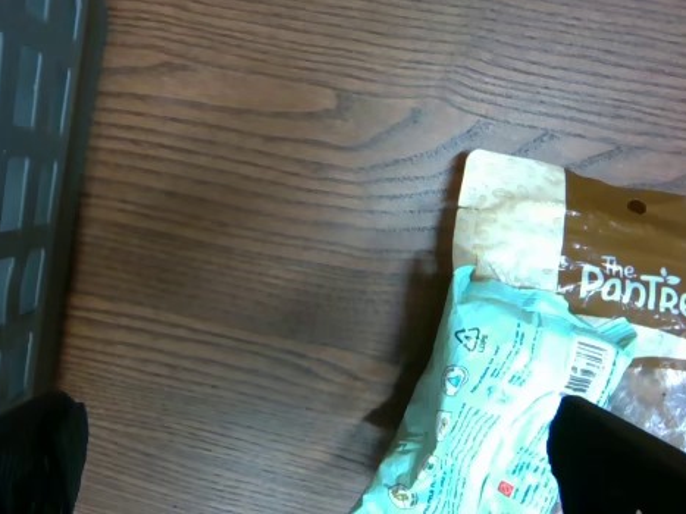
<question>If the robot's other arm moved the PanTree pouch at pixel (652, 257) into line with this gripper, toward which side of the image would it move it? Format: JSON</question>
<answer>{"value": "left"}</answer>
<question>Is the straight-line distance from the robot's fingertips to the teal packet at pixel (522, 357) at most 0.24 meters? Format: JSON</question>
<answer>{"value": true}</answer>
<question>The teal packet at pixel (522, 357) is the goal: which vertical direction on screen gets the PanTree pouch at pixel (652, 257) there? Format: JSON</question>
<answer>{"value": "down"}</answer>
